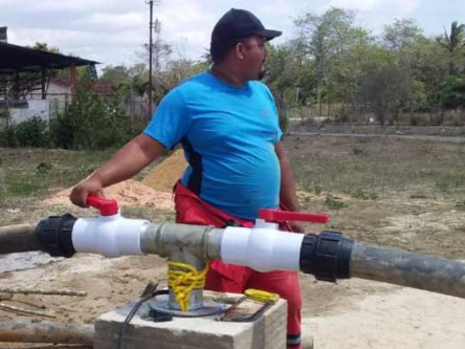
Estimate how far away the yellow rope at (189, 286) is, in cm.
255.3
